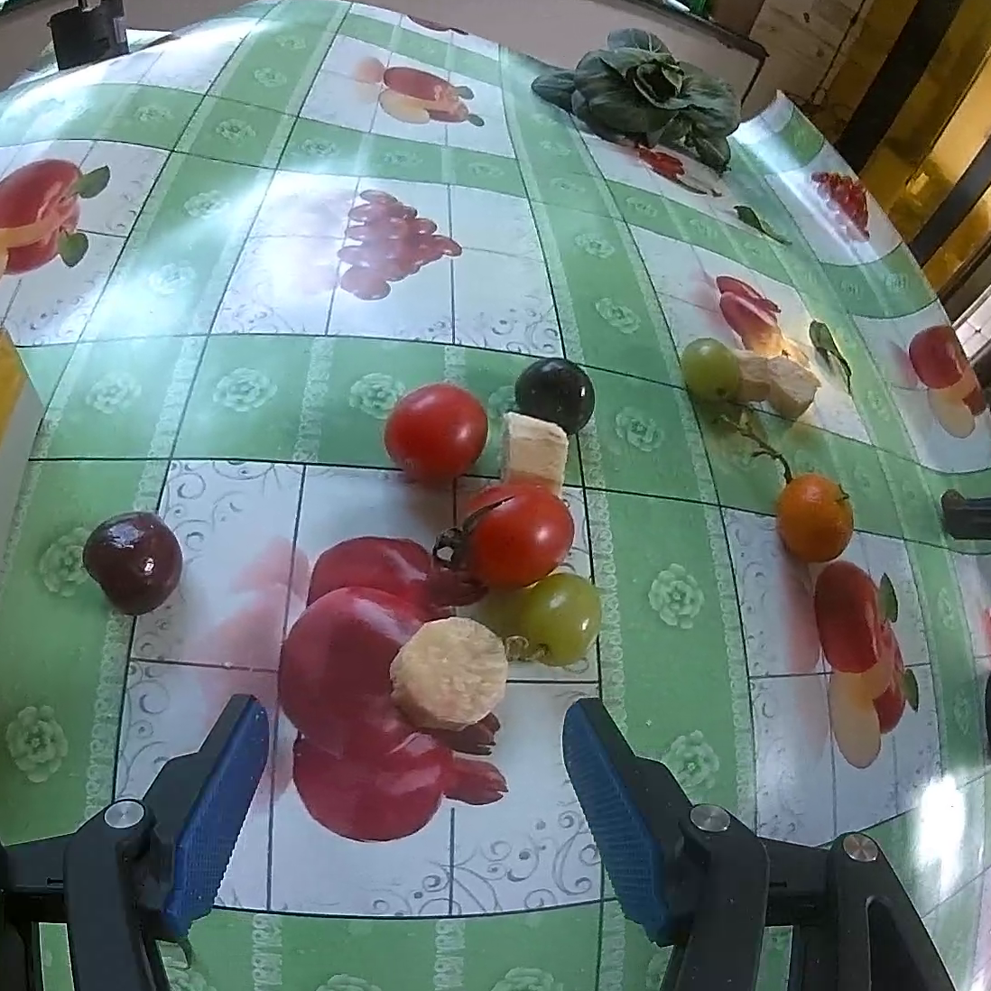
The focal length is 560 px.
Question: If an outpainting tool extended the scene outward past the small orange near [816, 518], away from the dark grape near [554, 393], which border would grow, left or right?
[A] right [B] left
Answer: [A]

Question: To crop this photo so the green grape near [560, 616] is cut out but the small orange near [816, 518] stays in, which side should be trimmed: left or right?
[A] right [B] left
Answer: [B]

